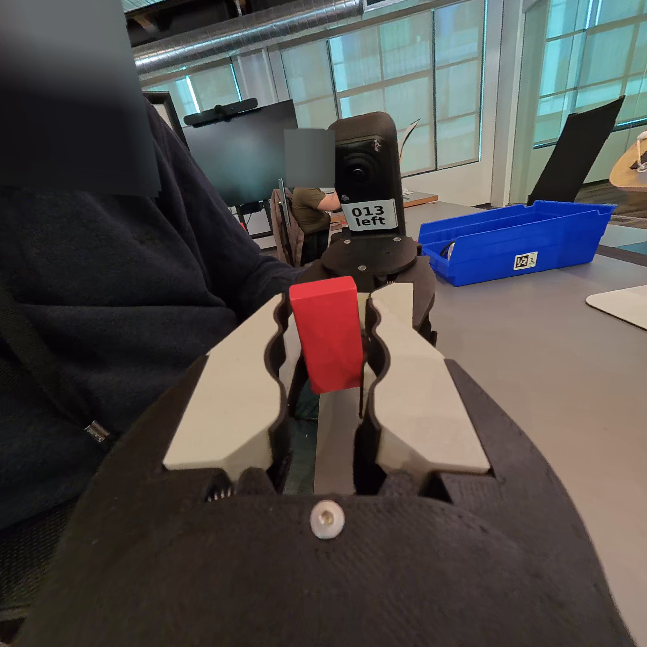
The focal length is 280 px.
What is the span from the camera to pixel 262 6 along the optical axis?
147.57 inches

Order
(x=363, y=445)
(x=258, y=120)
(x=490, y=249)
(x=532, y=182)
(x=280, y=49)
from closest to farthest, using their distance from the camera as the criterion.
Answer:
(x=363, y=445) → (x=490, y=249) → (x=258, y=120) → (x=280, y=49) → (x=532, y=182)

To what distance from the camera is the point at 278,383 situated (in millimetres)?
83

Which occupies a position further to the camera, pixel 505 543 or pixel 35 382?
pixel 35 382

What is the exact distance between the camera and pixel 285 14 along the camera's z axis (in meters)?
3.48

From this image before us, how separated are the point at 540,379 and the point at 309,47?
5.71m

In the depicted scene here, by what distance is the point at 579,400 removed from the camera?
0.27 meters

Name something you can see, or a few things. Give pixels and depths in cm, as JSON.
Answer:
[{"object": "table", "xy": [517, 354], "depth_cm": 34.9}, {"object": "white mat", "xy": [629, 306], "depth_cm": 38.5}, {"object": "blue bin", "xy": [517, 241], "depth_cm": 51.9}, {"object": "block", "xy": [328, 335], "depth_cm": 13.6}]

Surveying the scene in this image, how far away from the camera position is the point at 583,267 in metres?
0.54

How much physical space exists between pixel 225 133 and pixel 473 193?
162.24 inches

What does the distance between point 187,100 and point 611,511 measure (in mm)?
6045

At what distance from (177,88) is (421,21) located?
3720mm

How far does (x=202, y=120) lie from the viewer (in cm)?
332.1

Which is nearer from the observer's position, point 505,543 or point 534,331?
point 505,543

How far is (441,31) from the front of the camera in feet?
13.44

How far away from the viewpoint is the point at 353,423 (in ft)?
0.99

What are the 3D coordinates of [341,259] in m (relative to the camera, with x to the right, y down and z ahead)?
(0.014, -0.048, 0.215)

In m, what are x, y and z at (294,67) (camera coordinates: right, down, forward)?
(-0.435, -3.872, 4.324)
